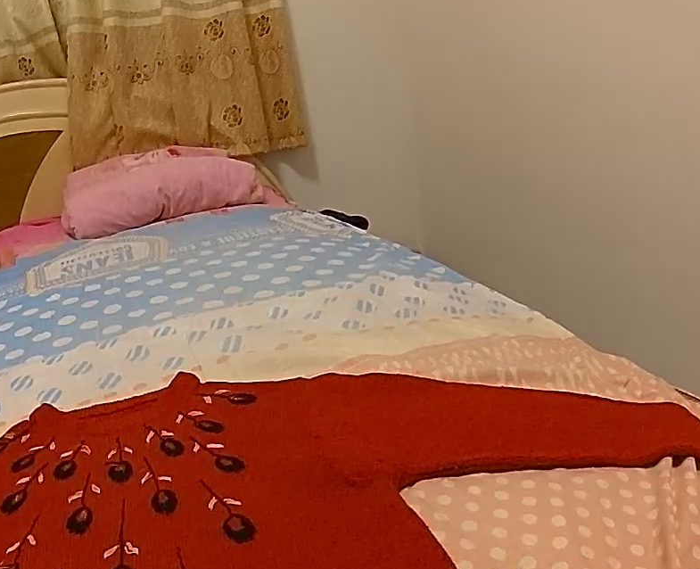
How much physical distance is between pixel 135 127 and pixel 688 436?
72.24 inches

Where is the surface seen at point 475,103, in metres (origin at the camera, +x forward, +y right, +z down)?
(1.866, 0.458, -0.656)

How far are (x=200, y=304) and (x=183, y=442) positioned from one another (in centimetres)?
35.2

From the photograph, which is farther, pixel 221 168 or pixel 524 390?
pixel 221 168

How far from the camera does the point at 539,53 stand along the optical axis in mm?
1526

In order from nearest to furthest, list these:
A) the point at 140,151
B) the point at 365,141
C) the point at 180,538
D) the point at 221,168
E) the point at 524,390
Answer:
the point at 180,538 < the point at 524,390 < the point at 221,168 < the point at 140,151 < the point at 365,141

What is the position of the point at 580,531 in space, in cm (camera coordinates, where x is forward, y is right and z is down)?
(31.2, 15.8, 14.9)

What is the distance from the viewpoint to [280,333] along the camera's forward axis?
63.9 centimetres

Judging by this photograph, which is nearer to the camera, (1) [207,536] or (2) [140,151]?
(1) [207,536]

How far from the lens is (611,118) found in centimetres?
135.1

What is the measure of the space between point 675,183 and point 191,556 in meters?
1.380

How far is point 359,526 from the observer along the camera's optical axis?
0.320m

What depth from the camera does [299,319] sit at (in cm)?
68.4

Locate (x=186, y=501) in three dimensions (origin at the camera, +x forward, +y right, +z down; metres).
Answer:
(0.351, -0.113, 0.150)

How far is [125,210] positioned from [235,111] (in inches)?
28.65

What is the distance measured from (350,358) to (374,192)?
70.14 inches

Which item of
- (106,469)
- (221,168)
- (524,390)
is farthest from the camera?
(221,168)

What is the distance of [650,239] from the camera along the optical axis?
1.326m

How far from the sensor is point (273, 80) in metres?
1.977

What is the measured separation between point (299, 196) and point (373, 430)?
1.817m

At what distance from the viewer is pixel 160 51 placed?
176.6cm

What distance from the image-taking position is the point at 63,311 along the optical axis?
31.32 inches

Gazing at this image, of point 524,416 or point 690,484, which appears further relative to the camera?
point 524,416
